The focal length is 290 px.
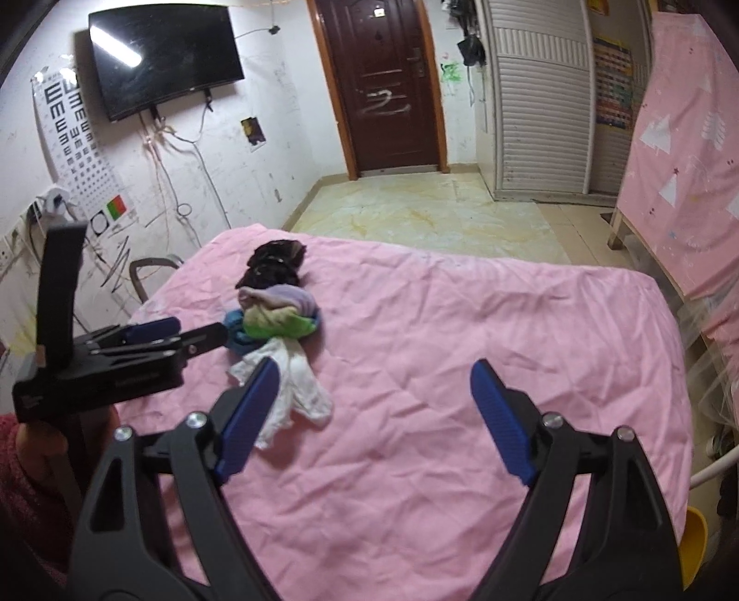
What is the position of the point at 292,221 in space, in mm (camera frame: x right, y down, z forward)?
(-613, -526, 2032)

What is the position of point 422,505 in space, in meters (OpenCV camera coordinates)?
(0.025, 0.112, 0.117)

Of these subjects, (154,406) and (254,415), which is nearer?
(254,415)

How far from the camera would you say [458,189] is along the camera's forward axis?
2030 millimetres

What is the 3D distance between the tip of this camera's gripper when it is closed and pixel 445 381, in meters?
0.06

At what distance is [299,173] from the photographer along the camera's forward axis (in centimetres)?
214.6

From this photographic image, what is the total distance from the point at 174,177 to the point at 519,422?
4.519ft

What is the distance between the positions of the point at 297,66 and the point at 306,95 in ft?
0.98

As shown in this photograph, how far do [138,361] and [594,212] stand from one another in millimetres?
2343

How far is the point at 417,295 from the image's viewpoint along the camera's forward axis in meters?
0.23

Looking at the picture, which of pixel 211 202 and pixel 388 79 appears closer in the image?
pixel 211 202

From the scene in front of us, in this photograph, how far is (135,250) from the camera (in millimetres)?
783

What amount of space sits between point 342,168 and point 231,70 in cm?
150.3

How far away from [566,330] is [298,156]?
7.847 ft

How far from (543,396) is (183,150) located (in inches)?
57.30

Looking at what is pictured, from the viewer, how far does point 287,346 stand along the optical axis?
0.619 ft

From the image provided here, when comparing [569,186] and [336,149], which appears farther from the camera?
[336,149]

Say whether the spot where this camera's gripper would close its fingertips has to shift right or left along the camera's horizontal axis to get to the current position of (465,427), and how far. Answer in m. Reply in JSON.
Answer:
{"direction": "right", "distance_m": 0.052}

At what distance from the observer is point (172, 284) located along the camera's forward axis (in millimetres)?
319

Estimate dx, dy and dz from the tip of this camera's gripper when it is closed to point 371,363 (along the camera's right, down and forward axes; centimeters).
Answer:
(-0.3, 1.3, 6.3)

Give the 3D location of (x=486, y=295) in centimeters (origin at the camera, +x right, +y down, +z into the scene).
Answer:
(8.9, 0.3, 21.3)

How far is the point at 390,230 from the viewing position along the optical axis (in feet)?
5.75

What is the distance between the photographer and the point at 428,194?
2041 millimetres

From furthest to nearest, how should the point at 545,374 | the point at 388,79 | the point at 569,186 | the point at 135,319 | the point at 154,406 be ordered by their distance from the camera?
the point at 388,79
the point at 569,186
the point at 135,319
the point at 154,406
the point at 545,374

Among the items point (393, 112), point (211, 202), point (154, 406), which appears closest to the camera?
point (154, 406)

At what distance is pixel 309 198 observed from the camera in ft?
7.55

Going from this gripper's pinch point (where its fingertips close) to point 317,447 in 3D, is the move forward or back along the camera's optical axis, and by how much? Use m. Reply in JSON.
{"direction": "forward", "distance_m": 0.023}
